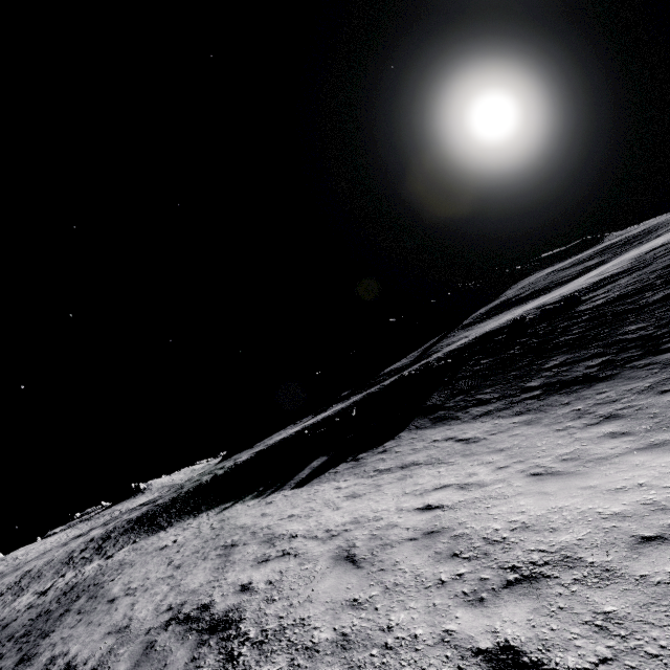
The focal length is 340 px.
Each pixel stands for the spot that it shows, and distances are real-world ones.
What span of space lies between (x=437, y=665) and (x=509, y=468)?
199 inches

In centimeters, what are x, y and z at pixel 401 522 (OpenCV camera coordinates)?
(135, 381, 679)

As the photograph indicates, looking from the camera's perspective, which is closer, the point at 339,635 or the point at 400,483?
the point at 339,635

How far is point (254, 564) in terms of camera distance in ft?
26.4

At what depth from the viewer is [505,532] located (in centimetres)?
488

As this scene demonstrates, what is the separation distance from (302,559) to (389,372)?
115 ft

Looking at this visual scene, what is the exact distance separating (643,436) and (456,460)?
4266 millimetres

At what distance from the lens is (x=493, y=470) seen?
761cm

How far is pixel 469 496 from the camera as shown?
22.0ft

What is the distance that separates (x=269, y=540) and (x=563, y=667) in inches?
323

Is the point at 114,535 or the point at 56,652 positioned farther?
the point at 114,535

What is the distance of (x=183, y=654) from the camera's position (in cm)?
546

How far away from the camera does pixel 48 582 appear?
1983 centimetres

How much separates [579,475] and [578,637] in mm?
3554

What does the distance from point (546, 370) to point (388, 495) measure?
8530 millimetres

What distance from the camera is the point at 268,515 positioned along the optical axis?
40.7 feet

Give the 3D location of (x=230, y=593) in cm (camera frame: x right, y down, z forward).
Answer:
(-220, 544, 707)

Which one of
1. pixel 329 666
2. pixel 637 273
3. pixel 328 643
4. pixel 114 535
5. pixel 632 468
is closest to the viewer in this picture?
pixel 329 666

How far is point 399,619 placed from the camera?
13.3 feet

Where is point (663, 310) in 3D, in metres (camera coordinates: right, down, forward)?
(11.87, -0.89, 12.12)

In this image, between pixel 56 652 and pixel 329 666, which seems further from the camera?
pixel 56 652

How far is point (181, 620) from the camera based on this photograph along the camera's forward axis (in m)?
6.82

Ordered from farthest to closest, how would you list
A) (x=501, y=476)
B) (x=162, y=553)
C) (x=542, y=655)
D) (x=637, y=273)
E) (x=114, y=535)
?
(x=114, y=535), (x=637, y=273), (x=162, y=553), (x=501, y=476), (x=542, y=655)
